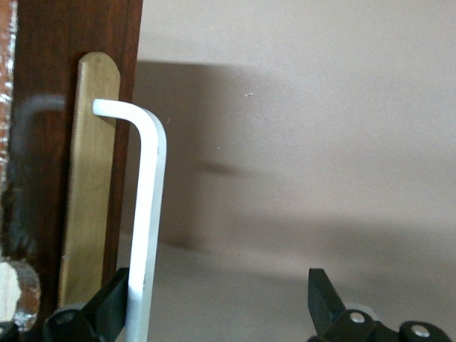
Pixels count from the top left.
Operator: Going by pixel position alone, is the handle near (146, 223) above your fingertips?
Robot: yes
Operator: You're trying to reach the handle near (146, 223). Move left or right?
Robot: left
